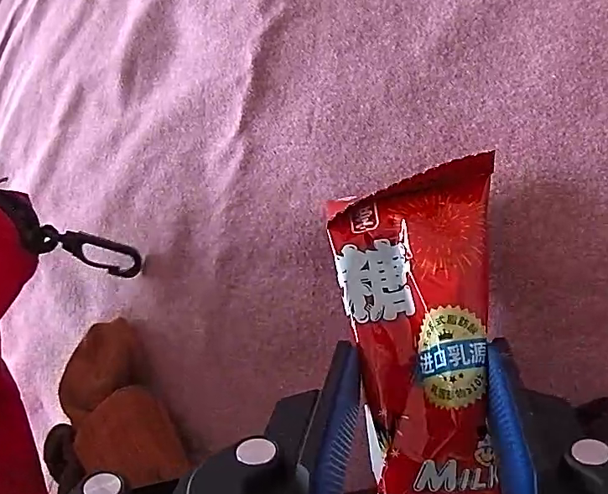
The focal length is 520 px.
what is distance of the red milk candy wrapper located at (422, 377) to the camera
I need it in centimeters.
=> 11.3
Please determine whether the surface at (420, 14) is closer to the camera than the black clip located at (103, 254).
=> Yes
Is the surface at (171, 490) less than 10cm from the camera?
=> Yes
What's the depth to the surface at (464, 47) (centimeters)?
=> 14.9
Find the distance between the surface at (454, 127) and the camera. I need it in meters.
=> 0.149
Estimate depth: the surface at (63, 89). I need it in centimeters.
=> 26.0
